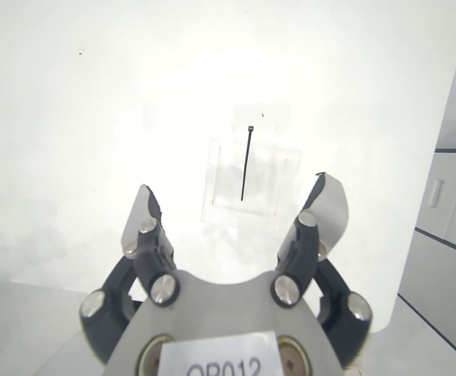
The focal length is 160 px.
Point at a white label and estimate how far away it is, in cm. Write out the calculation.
Pixel: (252, 354)
Opposite edges: (160, 353), (279, 353)
Size in pixels = 279 - 160 = 119 px
Physical size: about 3.5 cm
Depth = focal length * physical size / size in pixels = 160 * 3.5 / 119 = 4.7 cm
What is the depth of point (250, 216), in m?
0.216
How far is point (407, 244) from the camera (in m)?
0.201
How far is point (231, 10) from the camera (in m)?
0.177
